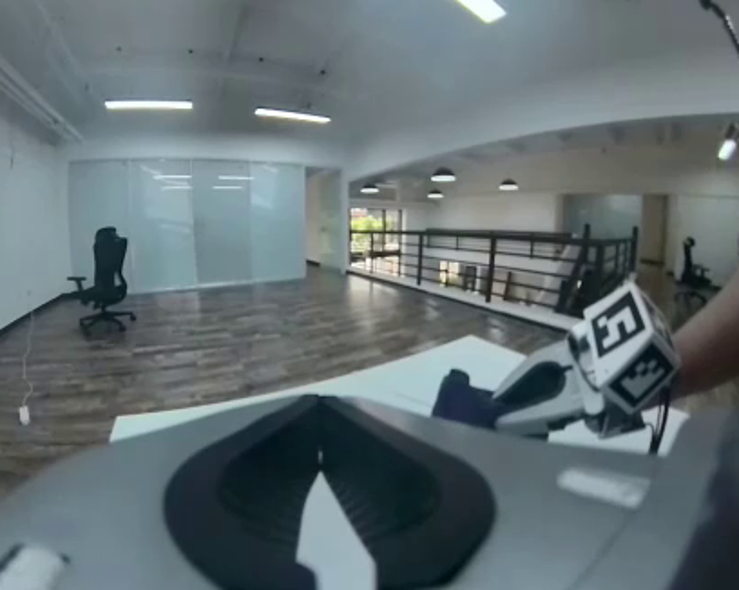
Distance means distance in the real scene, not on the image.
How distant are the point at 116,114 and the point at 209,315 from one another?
138.36 inches

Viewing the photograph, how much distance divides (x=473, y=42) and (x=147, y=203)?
4893mm

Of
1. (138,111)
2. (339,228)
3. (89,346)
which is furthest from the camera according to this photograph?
(339,228)

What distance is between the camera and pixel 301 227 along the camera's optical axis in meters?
4.695

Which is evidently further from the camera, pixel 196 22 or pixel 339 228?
pixel 339 228

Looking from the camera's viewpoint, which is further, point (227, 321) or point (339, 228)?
point (339, 228)

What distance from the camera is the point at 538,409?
0.258 metres

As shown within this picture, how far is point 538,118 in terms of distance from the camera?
2.318m

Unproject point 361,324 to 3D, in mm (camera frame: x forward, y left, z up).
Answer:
(2870, 81, -313)

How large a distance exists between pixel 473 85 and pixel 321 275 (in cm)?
384.5

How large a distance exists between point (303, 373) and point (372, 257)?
3399 mm

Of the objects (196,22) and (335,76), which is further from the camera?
(335,76)

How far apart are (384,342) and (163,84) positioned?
14.915 ft

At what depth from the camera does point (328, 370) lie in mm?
1964

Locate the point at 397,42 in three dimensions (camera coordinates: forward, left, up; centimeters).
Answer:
(267.4, -52.1, 314.6)

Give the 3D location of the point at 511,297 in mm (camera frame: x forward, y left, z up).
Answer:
(3871, -2046, -64)

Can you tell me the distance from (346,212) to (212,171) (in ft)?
8.318

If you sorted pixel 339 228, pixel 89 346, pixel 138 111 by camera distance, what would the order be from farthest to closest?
pixel 339 228 > pixel 138 111 > pixel 89 346

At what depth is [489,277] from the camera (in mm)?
3400

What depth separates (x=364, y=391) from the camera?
52.0cm

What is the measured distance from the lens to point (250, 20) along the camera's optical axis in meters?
1.987

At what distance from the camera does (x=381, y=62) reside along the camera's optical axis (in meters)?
3.090

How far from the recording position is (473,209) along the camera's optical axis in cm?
538.4
